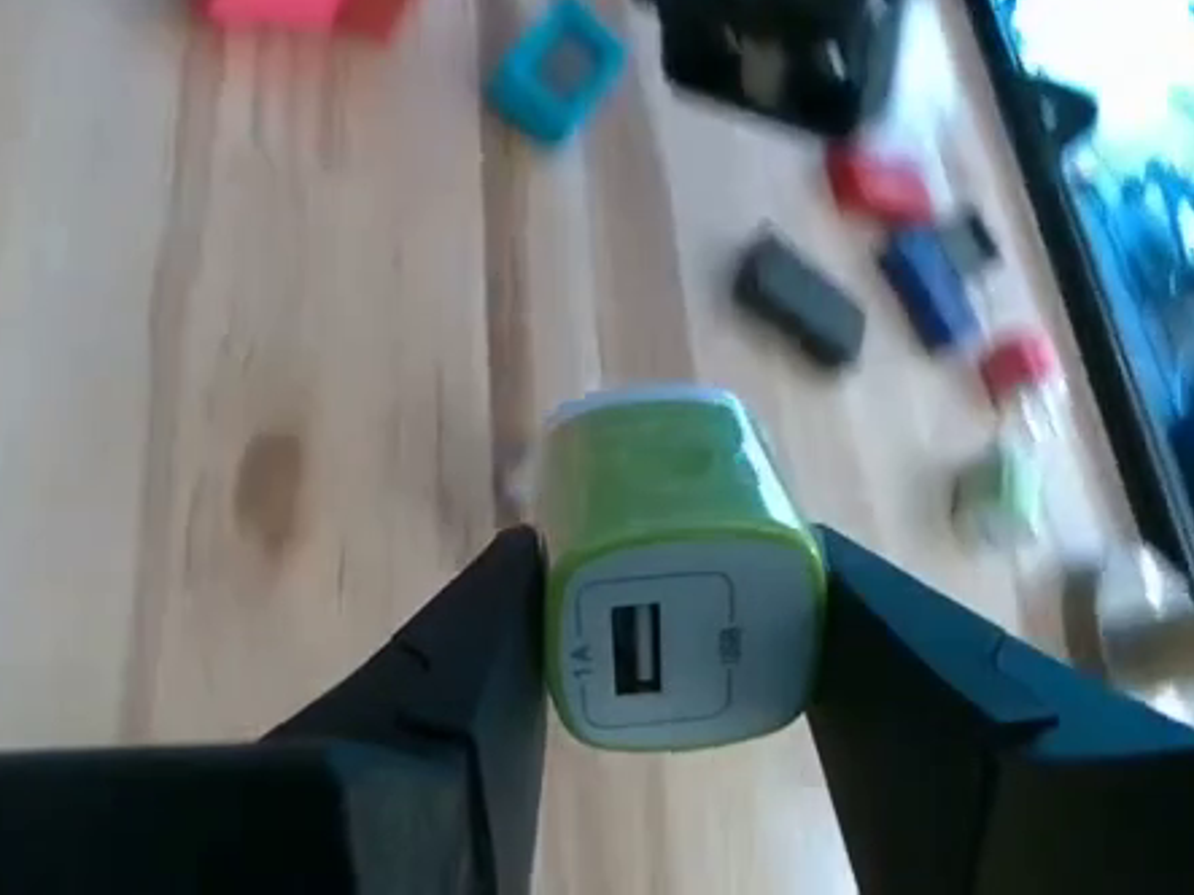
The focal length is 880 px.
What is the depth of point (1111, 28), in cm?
370.2
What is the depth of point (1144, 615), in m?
0.412
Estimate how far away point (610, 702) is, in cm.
8.7
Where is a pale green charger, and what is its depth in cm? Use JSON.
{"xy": [683, 626], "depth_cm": 8.5}
